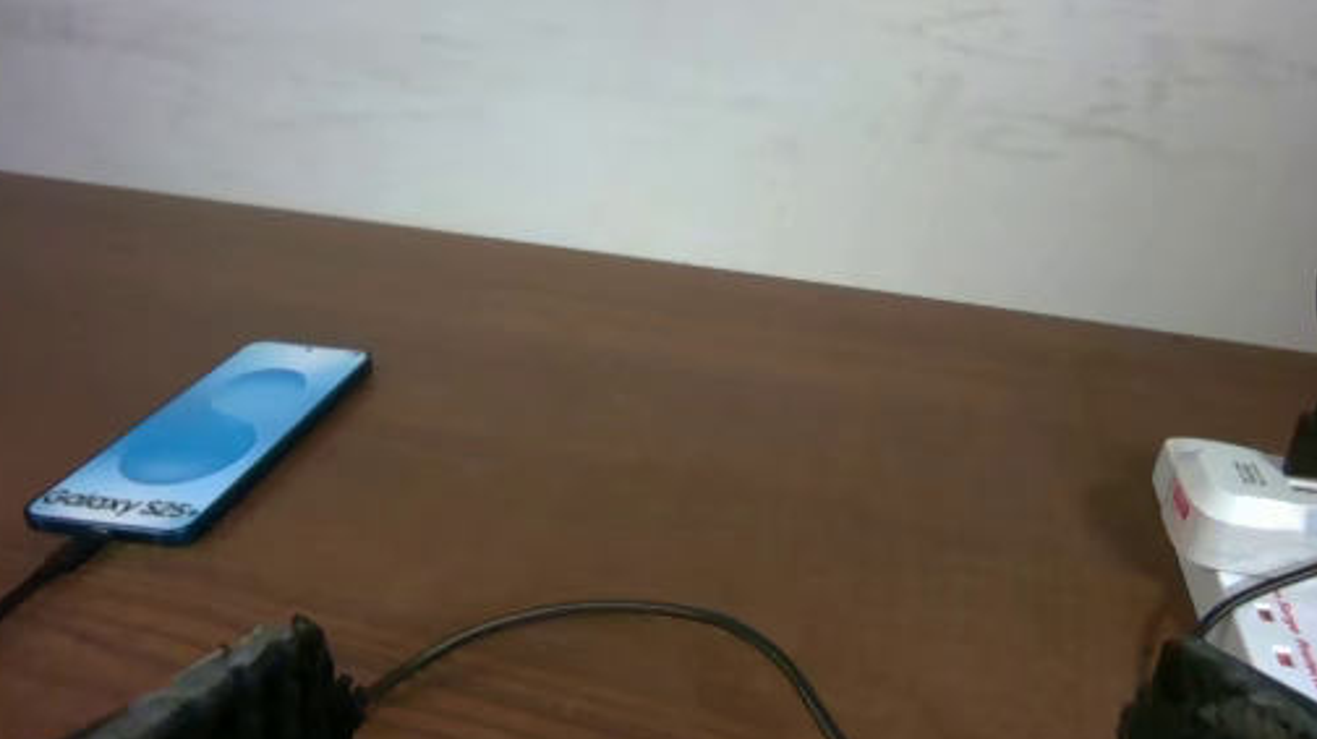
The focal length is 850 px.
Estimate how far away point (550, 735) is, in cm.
28.2
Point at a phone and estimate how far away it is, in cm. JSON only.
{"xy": [160, 484], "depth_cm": 36.6}
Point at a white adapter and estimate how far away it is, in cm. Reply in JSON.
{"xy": [1252, 520], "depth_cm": 32.9}
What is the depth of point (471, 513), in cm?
37.9
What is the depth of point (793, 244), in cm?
62.4
